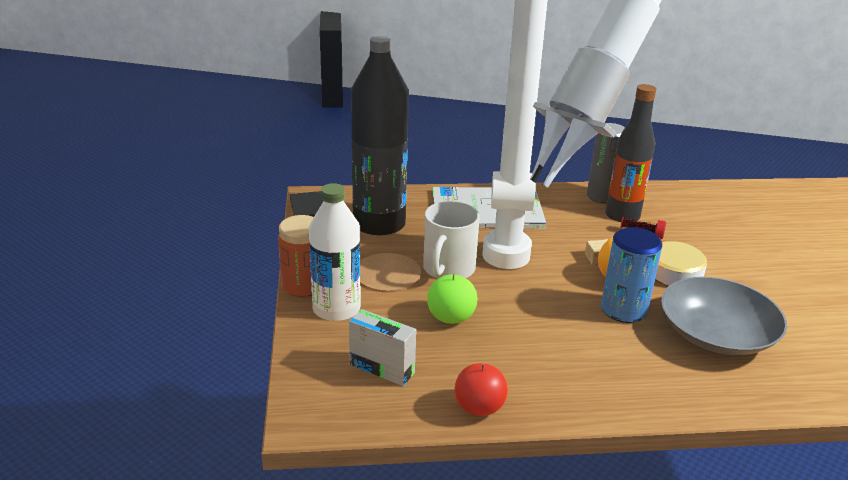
> Is the spot at pixel x=531, y=135 farther from the camera than the can located at x=603, y=165?
A) No B) Yes
A) No
> What's the length of the vector from the spot at pixel x=161, y=457 to the coaster located at x=389, y=272?
A) 0.68 metres B) 2.19 metres C) 1.22 metres
C) 1.22 metres
> Estimate the camera's range to the bottle located at x=379, y=142.
A) 0.57 metres B) 1.22 metres
B) 1.22 metres
> Is the separation between the coaster located at x=389, y=272 and the camera under 1.8 metres?
A) No B) Yes
B) Yes
> I wonder if the spot at pixel x=341, y=177 is further away from the camera than the spot at pixel x=365, y=238.
A) Yes B) No
A) Yes
> Range to the spot at pixel x=494, y=398?
A) 0.25 metres B) 0.48 metres C) 1.81 metres D) 0.94 metres
D) 0.94 metres
> Please tell me the depth of the spot at pixel x=370, y=178 as seen from the camera.
A) 1.26 metres B) 3.70 metres C) 0.73 metres D) 2.16 metres
A) 1.26 metres
> Which is nearer in depth, the spot at pixel x=161, y=457 or the spot at pixel x=467, y=194?
A) the spot at pixel x=467, y=194 B) the spot at pixel x=161, y=457
A) the spot at pixel x=467, y=194
